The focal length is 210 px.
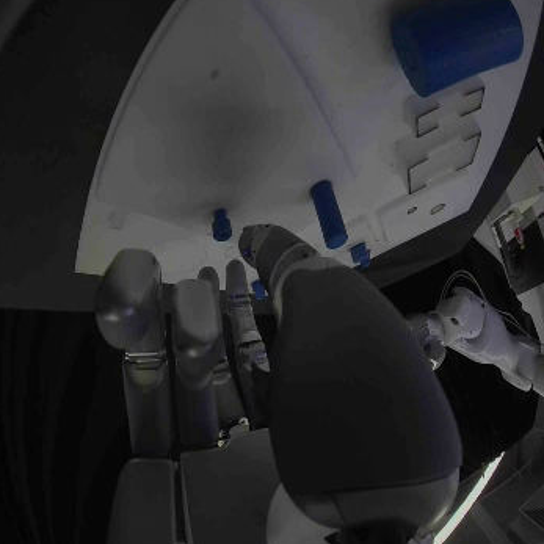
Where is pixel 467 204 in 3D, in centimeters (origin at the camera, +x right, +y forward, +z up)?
(30.4, 24.0, 9.6)

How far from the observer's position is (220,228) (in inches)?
5.35

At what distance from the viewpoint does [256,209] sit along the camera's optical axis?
5.97 inches

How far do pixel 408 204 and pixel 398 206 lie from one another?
0.039 feet

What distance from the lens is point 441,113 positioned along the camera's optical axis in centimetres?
9.7

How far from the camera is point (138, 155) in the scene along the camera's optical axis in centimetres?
8.7

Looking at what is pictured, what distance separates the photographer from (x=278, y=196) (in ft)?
0.48

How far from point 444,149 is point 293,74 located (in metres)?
0.13

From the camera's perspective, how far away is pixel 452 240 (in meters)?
0.41

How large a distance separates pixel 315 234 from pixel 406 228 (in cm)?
15.2

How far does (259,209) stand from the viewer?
15.2cm

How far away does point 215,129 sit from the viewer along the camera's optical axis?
9.0 cm

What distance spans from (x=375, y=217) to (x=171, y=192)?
0.20m

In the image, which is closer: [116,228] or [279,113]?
[279,113]

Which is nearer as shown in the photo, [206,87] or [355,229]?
[206,87]

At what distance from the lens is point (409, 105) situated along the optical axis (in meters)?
0.10

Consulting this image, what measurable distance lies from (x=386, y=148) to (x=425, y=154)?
0.03m

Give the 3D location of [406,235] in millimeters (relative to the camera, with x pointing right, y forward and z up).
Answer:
(215, 298, 52)

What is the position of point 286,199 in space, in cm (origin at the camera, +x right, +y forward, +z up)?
(1.0, 15.0, 4.2)

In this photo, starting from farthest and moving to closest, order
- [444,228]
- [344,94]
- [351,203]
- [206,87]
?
1. [444,228]
2. [351,203]
3. [344,94]
4. [206,87]

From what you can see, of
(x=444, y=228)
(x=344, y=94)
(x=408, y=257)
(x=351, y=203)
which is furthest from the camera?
(x=408, y=257)

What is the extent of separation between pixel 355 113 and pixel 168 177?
0.364ft

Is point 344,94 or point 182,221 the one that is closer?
point 344,94
